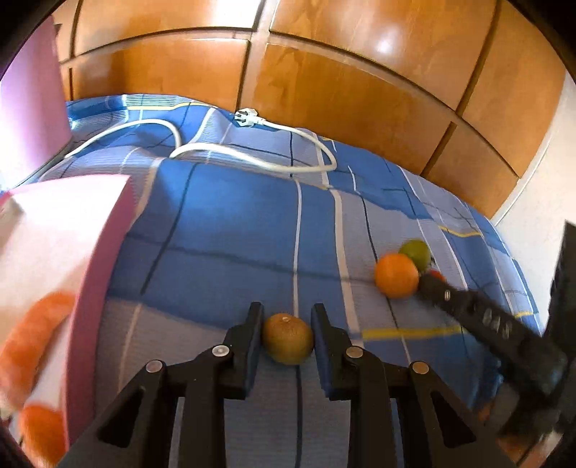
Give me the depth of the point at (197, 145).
17.2 cm

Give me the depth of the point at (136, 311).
10.4 cm

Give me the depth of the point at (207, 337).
11.0 cm

